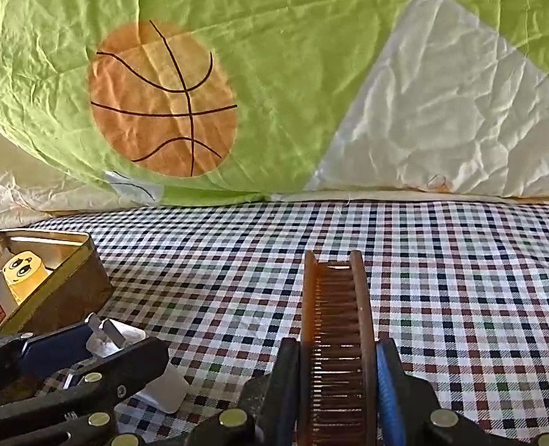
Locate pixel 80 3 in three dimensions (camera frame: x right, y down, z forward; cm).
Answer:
(-20.1, -21.7, 26.9)

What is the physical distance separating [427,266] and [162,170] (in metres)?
0.261

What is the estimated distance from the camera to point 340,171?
1.068 ft

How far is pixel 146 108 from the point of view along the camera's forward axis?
12.42 inches

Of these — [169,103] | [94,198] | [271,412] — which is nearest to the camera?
[271,412]

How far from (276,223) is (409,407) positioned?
0.270 m

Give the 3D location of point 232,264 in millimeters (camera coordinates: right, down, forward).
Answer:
(-34, 33, 290)

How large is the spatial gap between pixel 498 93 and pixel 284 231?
23.3 cm

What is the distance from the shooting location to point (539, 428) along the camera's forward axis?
119 mm

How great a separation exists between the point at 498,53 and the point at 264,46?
0.202 m

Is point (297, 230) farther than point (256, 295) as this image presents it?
Yes

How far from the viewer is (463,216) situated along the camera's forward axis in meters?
0.298

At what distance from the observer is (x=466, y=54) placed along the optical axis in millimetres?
252

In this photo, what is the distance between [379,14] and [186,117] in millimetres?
188

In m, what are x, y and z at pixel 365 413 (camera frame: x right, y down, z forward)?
(0.025, 0.056, 0.093)

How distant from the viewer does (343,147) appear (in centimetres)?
31.2

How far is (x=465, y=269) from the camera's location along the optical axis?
0.238 metres

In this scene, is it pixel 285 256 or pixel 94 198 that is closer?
pixel 285 256

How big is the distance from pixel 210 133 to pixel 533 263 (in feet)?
0.966

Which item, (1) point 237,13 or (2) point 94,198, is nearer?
(1) point 237,13

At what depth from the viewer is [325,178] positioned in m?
0.332

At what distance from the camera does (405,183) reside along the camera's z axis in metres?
0.328

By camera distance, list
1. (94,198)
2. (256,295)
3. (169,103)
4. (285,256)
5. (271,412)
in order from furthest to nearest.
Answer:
1. (94,198)
2. (169,103)
3. (285,256)
4. (256,295)
5. (271,412)
